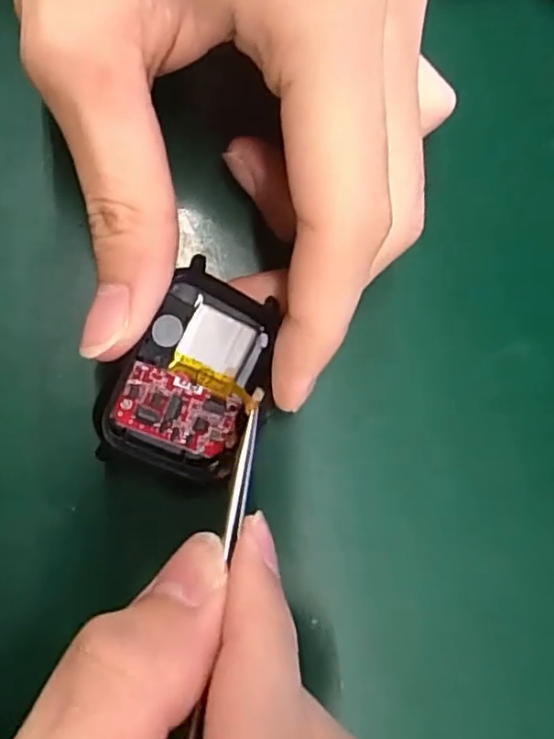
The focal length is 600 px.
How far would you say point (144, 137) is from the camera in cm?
11.7

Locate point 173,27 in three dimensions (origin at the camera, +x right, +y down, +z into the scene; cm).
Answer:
(-2.1, -6.9, 11.0)

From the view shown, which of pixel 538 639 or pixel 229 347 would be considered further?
pixel 538 639

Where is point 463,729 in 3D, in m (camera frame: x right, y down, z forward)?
(0.042, 0.082, 0.162)

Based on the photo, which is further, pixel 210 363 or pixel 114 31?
pixel 210 363

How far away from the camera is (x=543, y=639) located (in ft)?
0.558

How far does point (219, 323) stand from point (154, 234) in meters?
0.028

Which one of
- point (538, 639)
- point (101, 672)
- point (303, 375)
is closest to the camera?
point (101, 672)

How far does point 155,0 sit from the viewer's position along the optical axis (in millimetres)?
108

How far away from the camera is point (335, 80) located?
0.336 feet

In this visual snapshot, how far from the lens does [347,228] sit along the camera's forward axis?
115 mm

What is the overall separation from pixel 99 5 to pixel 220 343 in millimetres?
76

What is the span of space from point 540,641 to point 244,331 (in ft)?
0.352

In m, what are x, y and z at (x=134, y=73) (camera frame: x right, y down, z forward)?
(-0.029, -0.061, 0.112)

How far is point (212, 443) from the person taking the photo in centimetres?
14.5

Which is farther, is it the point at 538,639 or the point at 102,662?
the point at 538,639

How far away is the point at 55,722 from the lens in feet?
0.330

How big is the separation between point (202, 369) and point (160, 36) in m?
0.073

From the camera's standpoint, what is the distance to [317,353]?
133mm

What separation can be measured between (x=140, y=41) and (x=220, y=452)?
0.307 feet

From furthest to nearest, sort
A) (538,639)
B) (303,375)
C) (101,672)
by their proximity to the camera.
(538,639), (303,375), (101,672)

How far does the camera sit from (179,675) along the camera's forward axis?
109 mm
